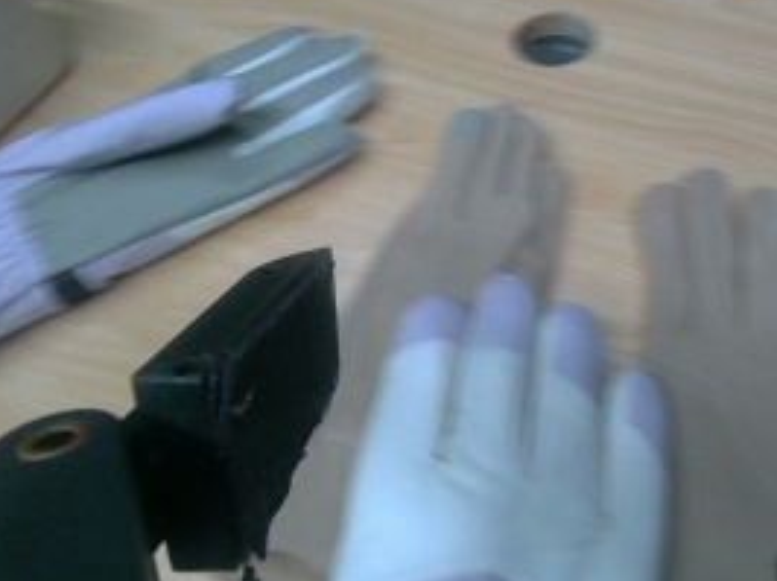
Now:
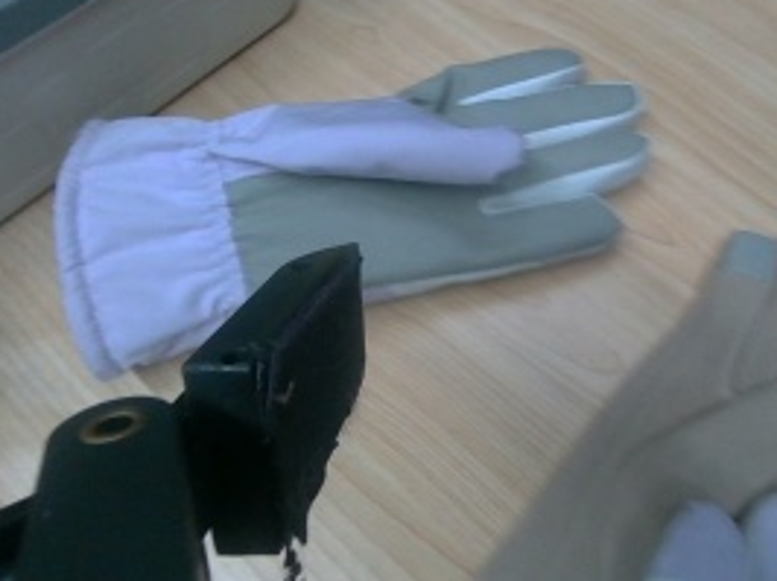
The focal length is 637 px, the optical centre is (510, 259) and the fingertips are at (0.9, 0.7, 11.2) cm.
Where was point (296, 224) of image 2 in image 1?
[79, 206]
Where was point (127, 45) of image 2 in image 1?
out of view
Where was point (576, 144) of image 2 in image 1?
[309, 87]
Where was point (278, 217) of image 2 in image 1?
[63, 204]
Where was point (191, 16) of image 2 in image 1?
out of view
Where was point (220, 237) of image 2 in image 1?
[11, 233]
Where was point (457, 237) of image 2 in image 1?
[217, 179]
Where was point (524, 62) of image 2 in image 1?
[262, 44]
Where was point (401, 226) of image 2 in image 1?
[169, 183]
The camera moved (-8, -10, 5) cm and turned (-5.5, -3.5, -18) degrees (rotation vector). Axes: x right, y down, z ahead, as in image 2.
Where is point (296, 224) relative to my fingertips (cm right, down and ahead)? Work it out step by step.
Match in image 1: (79, 206)
Lens distortion: small
Without the rotation = (79, 206) rotated by (5.5, 3.5, 18) degrees = (170, 24)
Parallax in y = 24 - 224 = -200 px
Pixels from centre = 24 - 259 = -235 px
Depth = (focal length * move down - pixels from centre * move ahead) / parallax = (637 * (-10) - (-235) * 5) / (-200) = (-6370 - (-1175)) / (-200) = -5195 / (-200) = 26.0 cm
Right of the camera = (x - centre x) * depth / focal length = (296 - 510) * 26.0 / 637 = -8.7 cm
Down from the camera = (y - centre y) * depth / focal length = (224 - 259) * 26.0 / 637 = -1.4 cm
Offset = (right, down, depth) - fingertips = (-8.7, -1.4, 26.0) - (0.9, 0.7, 11.2) = (-9.6, -2.1, 14.8) cm
Between the fingers? no
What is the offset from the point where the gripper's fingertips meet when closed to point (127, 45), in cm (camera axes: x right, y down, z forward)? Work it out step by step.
Match in image 1: out of view, so can't triangulate
Depth: about 27.7 cm
Right of the camera: about -16.8 cm
Down from the camera: about -9.4 cm
Offset = (right, down, depth) - fingertips = (-16.8, -9.4, 27.7) - (0.9, 0.7, 11.2) = (-17.7, -10.1, 16.5) cm
Between the fingers? no
